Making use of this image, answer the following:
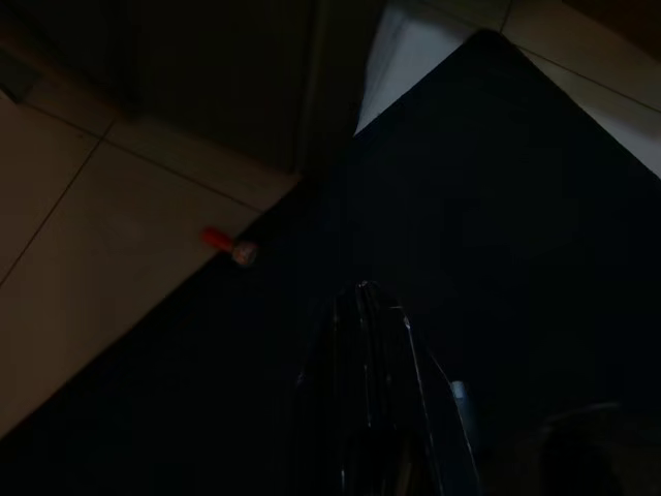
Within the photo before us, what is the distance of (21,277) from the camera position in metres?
0.635

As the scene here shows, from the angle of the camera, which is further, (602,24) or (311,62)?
(602,24)

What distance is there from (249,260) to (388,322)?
0.583m

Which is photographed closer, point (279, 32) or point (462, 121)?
point (279, 32)

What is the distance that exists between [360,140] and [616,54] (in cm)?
61.7

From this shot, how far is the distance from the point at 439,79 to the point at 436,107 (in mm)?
69

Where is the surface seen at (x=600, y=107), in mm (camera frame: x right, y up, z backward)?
(575, 291, -861)

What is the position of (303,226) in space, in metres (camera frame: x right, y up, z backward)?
(-0.044, 0.033, -0.695)

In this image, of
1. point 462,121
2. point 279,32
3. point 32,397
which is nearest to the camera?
point 279,32

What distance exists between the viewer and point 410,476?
6.6cm

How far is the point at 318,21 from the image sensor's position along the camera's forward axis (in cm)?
37.2

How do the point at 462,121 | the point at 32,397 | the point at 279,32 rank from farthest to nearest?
1. the point at 462,121
2. the point at 32,397
3. the point at 279,32

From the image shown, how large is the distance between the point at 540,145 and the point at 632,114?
230mm

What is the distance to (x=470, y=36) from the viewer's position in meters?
0.870

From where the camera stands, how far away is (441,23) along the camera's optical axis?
86.6 centimetres

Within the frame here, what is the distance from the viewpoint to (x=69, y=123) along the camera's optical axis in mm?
717

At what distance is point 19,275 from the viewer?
63.6 cm

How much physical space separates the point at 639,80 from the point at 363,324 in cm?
110.9

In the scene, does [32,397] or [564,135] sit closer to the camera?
[32,397]

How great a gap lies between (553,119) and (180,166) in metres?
0.747

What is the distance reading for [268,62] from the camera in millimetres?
451

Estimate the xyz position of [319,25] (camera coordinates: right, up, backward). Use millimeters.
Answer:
(-8, 202, -375)

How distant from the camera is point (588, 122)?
2.797 feet
